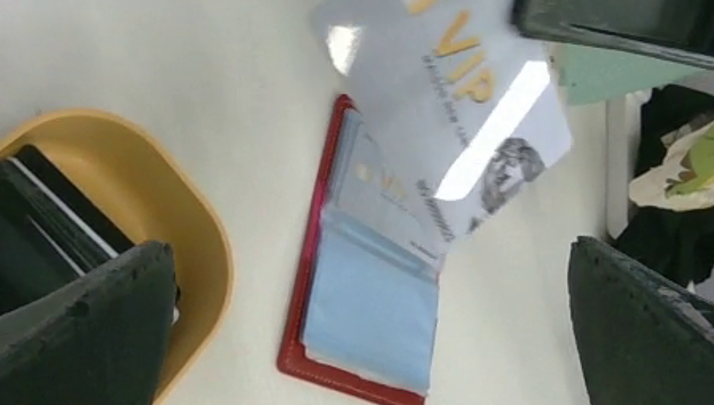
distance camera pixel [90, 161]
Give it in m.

Its depth is about 0.278 metres.

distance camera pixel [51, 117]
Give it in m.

Its depth is about 0.245 metres.

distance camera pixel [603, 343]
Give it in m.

Its depth is about 0.124 metres.

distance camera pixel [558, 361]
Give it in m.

Its depth is about 0.507 metres.

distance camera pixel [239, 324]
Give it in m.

Its depth is about 0.323 metres.

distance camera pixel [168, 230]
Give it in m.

Its depth is about 0.289 metres.

